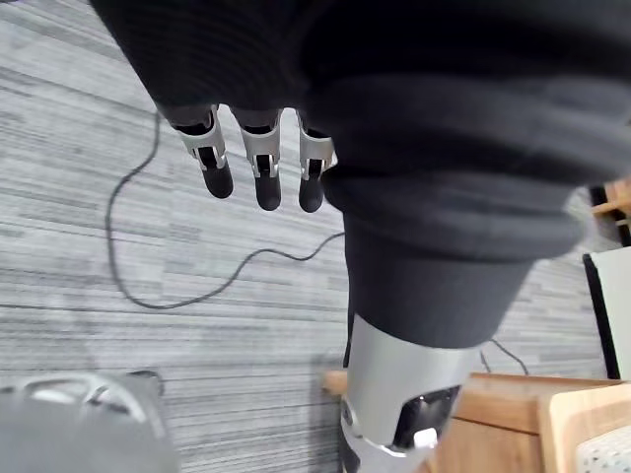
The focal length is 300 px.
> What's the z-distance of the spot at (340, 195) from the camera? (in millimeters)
approx. 62 mm
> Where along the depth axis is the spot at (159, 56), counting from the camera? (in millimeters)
approx. 68 mm
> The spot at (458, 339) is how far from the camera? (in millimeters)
approx. 66 mm
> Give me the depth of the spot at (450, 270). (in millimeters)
approx. 59 mm
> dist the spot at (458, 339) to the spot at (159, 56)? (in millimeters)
approx. 93 mm
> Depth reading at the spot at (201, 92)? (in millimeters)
approx. 78 mm
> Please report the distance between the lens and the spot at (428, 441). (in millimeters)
approx. 77 mm
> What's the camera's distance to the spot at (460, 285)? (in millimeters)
approx. 60 mm
